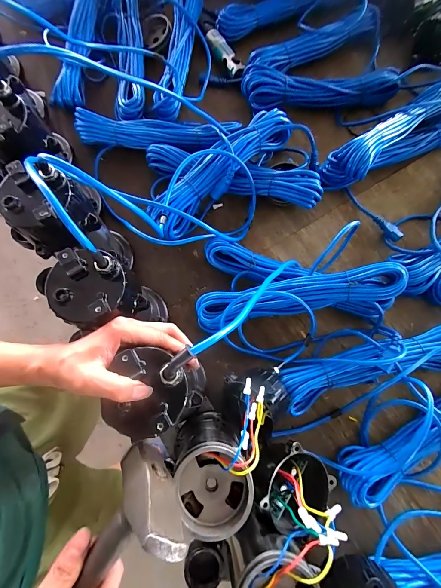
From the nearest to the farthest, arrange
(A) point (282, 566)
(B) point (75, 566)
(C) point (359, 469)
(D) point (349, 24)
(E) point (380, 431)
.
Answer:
(B) point (75, 566)
(A) point (282, 566)
(C) point (359, 469)
(E) point (380, 431)
(D) point (349, 24)

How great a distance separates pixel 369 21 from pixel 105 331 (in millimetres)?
928

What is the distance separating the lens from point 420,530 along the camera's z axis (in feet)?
1.529

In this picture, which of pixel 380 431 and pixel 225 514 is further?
pixel 380 431

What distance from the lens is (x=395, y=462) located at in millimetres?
443

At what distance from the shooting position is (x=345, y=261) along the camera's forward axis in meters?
0.583

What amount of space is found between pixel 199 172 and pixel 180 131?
4.97 inches

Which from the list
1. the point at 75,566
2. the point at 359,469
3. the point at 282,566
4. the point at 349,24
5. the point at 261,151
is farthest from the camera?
the point at 349,24

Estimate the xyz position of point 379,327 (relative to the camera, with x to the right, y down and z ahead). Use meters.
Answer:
(0.287, 0.061, 0.517)

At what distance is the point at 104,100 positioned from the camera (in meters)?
0.732

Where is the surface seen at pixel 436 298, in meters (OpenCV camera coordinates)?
(0.411, 0.009, 0.544)

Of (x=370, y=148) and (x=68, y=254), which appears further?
(x=370, y=148)

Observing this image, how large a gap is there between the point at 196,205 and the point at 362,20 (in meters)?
0.624

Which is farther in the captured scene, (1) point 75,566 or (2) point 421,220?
(2) point 421,220

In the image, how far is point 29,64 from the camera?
65.4cm

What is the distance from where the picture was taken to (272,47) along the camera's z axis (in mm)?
652

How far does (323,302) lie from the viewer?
1.588 feet

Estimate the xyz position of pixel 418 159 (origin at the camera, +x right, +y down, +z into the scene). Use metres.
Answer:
(0.451, -0.308, 0.653)

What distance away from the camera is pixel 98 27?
71.9cm

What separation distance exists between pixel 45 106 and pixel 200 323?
1.965ft

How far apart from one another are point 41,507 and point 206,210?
21.95 inches

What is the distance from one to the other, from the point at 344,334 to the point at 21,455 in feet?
1.772

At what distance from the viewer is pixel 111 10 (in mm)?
674
